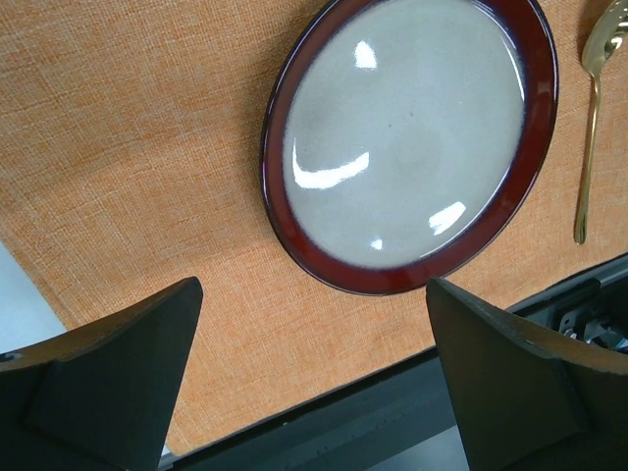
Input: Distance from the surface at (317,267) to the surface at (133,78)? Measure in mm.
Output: ~142 mm.
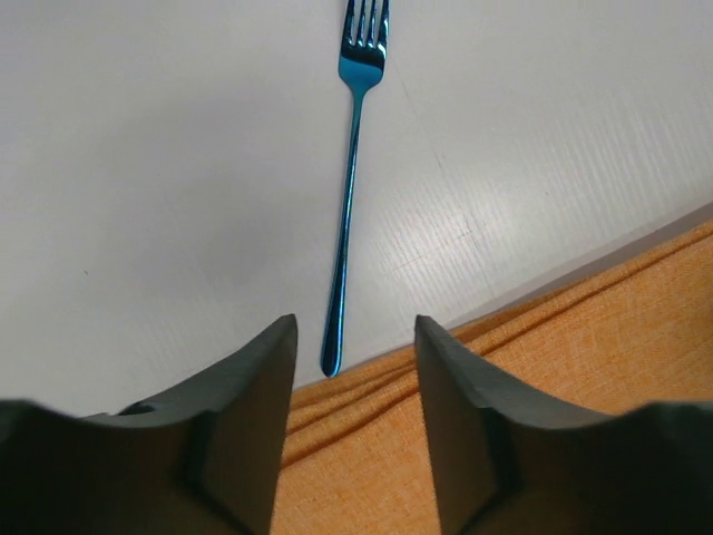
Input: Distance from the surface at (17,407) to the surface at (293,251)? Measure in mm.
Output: ~204 mm.
